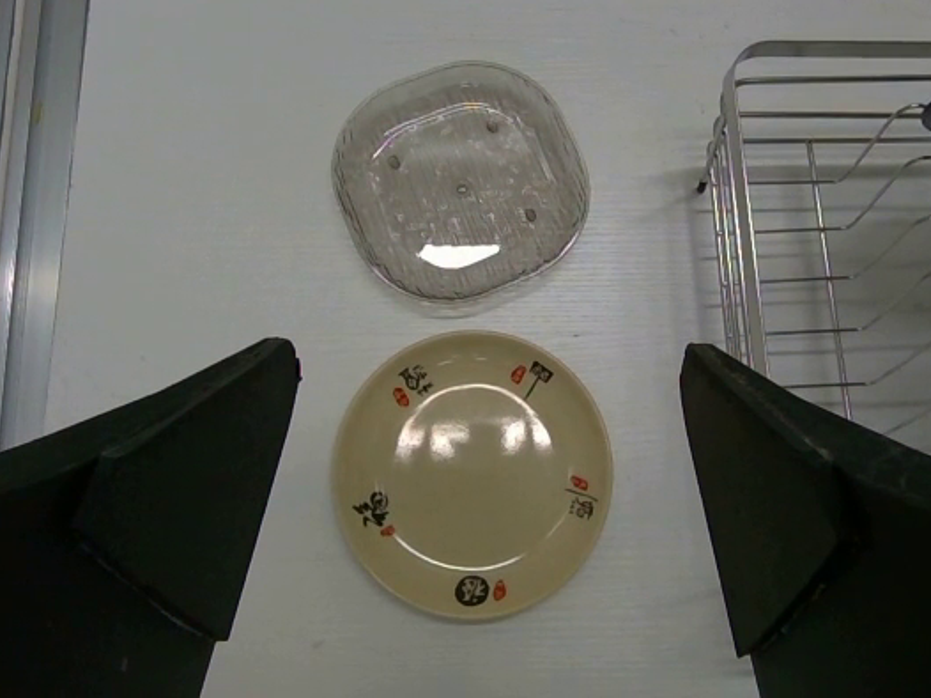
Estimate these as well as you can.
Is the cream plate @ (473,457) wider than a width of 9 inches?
no
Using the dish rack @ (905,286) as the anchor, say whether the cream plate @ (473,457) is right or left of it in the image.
left
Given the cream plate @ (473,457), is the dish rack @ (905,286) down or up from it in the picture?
up
